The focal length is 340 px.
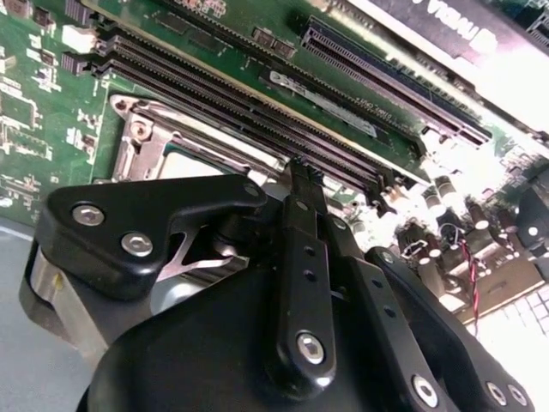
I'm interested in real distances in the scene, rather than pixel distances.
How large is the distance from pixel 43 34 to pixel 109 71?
0.03 metres

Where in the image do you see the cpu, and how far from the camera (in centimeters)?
(184, 163), 16.5 centimeters

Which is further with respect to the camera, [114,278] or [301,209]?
[301,209]

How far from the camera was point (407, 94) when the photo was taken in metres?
0.13

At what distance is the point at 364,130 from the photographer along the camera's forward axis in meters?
0.13

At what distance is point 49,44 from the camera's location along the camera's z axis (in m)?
0.14

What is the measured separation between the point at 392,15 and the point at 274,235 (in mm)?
67

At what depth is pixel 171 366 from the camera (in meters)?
0.06

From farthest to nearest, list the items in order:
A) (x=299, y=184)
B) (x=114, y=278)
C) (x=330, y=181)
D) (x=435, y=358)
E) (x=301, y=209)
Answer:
1. (x=330, y=181)
2. (x=299, y=184)
3. (x=301, y=209)
4. (x=435, y=358)
5. (x=114, y=278)

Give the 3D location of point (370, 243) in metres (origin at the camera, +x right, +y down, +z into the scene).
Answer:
(0.058, 0.023, 0.203)

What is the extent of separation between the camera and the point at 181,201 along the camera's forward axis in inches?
3.61

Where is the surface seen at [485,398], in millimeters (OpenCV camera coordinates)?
(46, 42, 72)

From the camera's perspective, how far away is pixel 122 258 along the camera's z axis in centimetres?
6.7

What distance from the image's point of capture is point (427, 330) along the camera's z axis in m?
0.09

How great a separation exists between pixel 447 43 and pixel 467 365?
0.07 metres

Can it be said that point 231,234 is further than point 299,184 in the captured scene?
No

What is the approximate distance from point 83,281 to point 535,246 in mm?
192

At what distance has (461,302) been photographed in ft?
0.61
